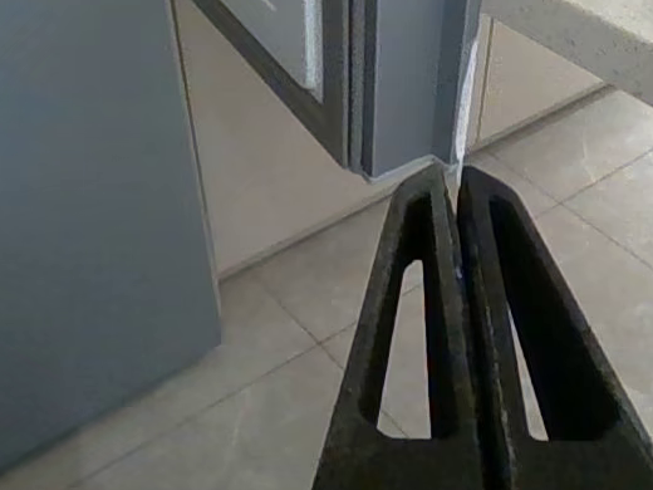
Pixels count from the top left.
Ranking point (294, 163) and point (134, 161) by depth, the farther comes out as point (294, 163).
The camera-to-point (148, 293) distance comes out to 111.8 cm.
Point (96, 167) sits 96.7 cm from the camera.
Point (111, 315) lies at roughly 112.1 cm from the camera.
